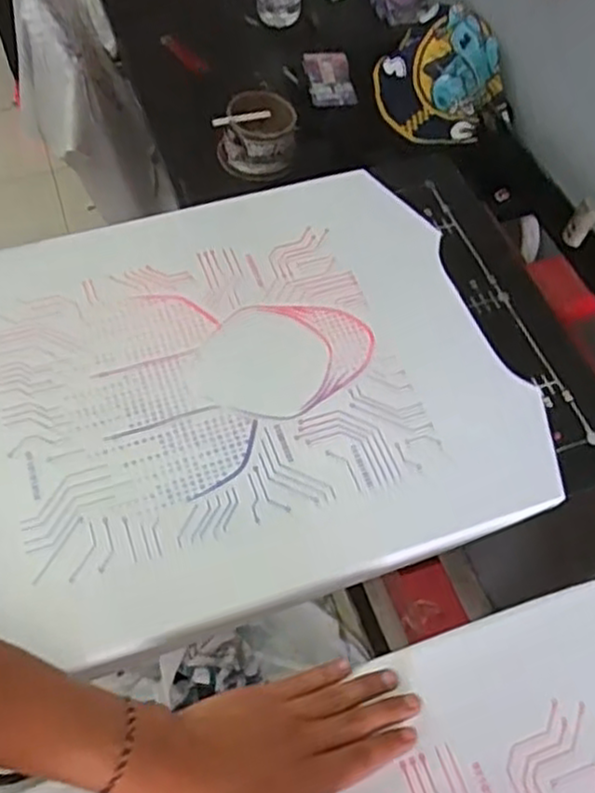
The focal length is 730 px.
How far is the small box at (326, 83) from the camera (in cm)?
98.4
